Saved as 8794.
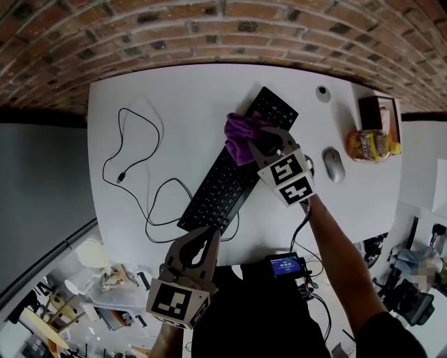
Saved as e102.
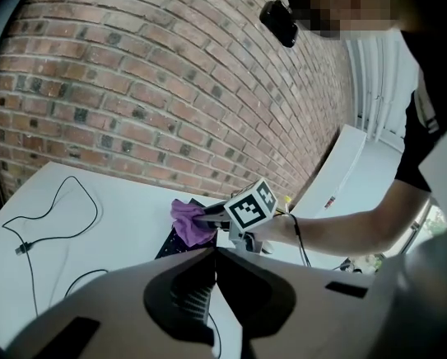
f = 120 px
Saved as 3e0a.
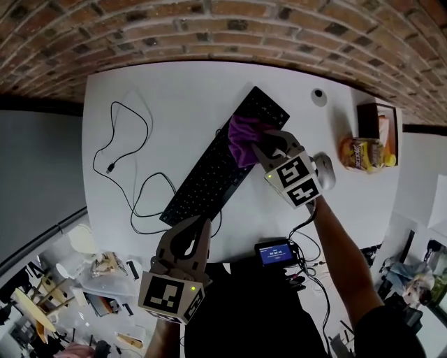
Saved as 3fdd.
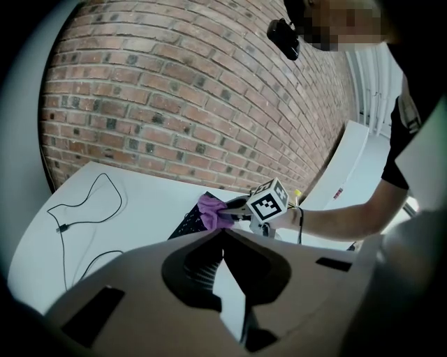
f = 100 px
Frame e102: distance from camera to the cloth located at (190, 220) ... 29.1 cm
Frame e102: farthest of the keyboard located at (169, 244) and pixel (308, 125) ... pixel (308, 125)
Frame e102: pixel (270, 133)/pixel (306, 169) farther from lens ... pixel (306, 169)
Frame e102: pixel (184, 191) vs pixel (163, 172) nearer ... pixel (163, 172)
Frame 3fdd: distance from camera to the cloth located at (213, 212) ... 30.7 cm
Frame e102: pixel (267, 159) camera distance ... 71.5 cm
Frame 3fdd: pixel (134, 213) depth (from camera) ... 23.2 cm
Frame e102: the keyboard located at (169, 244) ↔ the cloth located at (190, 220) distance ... 7.9 cm
